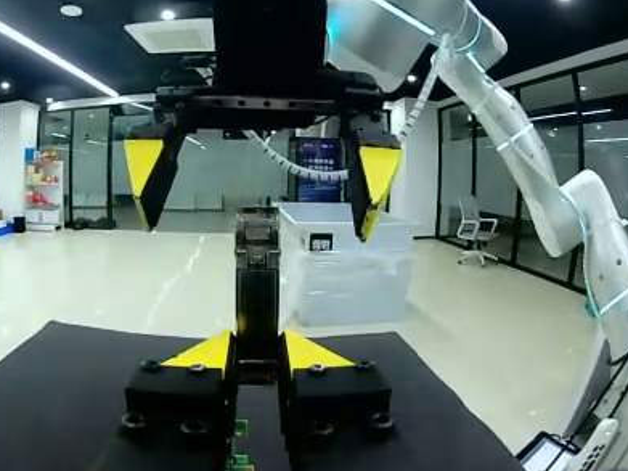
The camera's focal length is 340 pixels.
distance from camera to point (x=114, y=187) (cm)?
About 508.4 cm
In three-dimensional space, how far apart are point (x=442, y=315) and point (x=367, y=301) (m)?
About 0.795 m
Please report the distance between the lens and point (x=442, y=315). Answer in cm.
About 269.2 cm
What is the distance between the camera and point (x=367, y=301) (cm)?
About 241.7 cm
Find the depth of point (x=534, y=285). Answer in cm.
About 341.6 cm
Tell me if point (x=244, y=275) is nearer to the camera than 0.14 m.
Yes
